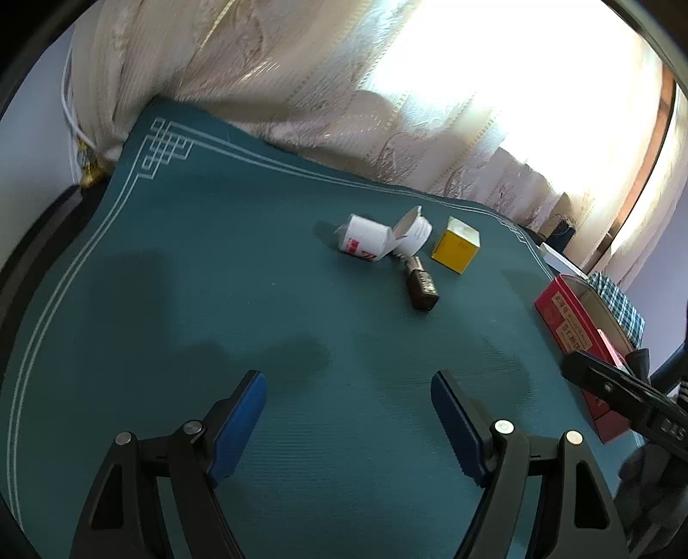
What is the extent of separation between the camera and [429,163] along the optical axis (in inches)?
16.59

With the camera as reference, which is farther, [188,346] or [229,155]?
[229,155]

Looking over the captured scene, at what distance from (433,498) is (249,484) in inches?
4.36

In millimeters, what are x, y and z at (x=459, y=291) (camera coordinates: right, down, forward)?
(126, -11, 280)

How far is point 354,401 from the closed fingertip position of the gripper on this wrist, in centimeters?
4.5

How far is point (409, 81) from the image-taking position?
287mm

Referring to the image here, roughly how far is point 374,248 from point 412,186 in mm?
293

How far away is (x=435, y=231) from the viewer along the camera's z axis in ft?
1.210

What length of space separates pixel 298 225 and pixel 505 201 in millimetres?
536

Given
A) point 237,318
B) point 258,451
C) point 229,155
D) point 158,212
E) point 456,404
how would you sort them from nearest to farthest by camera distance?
point 456,404 < point 258,451 < point 237,318 < point 158,212 < point 229,155

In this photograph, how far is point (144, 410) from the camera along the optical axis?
115mm

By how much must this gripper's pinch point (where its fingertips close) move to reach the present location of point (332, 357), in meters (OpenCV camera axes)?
(-0.010, 0.004, 0.052)

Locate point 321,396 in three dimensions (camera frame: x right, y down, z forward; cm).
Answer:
(-1.7, 6.0, 16.0)

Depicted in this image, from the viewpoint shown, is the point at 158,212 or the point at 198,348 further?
the point at 158,212

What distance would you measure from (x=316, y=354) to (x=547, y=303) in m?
0.325

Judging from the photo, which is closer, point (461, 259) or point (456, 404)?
point (456, 404)

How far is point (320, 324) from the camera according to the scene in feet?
0.653

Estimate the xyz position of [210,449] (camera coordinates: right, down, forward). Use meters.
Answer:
(-0.041, 0.044, 0.062)

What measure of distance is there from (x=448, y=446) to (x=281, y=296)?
0.169 metres

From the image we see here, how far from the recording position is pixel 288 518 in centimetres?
10.3

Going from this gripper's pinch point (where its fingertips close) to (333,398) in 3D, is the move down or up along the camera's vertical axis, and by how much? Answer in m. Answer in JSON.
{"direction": "down", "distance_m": 0.027}

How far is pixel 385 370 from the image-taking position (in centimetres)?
18.6

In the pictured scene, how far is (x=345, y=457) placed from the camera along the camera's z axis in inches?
5.37

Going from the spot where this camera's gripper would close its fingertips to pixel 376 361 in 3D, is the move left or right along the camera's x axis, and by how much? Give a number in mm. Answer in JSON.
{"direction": "right", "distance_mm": 21}

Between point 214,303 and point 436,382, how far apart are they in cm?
16.3

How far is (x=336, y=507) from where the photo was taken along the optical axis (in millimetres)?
114

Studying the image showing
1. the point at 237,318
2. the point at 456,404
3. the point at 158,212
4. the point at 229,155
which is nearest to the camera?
the point at 456,404
